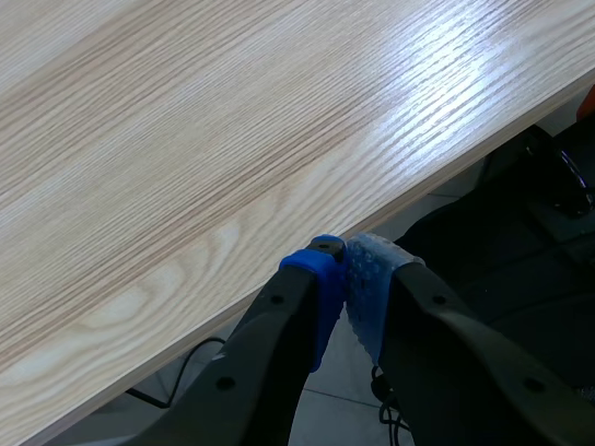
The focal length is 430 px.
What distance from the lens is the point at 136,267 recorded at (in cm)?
20.2

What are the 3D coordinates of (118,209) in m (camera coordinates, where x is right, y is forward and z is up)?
(-0.089, 0.217, 0.007)

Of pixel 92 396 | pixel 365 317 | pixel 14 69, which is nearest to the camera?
pixel 365 317

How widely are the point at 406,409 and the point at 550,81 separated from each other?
0.15 meters

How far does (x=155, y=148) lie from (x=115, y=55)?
0.251 feet

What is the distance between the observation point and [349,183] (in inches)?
7.27

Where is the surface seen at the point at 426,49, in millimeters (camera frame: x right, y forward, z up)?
(59, 196, 79)

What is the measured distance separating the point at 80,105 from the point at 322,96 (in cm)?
14.4

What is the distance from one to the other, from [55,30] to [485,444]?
32.6 centimetres

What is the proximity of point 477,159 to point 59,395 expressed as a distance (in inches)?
8.27

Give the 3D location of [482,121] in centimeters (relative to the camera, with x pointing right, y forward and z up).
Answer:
(7.7, 17.6, 4.2)

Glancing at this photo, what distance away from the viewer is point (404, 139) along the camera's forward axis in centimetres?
18.4

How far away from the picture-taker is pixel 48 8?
292 mm

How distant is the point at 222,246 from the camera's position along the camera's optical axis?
19.2 cm

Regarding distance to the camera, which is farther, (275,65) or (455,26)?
(275,65)

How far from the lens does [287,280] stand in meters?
0.10

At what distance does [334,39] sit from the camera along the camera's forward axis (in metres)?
0.21

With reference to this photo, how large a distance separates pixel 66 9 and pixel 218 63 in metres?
0.13

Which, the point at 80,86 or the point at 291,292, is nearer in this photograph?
the point at 291,292

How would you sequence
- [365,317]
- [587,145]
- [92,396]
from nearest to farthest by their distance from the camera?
[365,317]
[92,396]
[587,145]

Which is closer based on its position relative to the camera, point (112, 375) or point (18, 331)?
point (112, 375)

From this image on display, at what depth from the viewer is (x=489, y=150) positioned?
17.8 cm

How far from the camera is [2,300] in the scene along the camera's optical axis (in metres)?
0.22
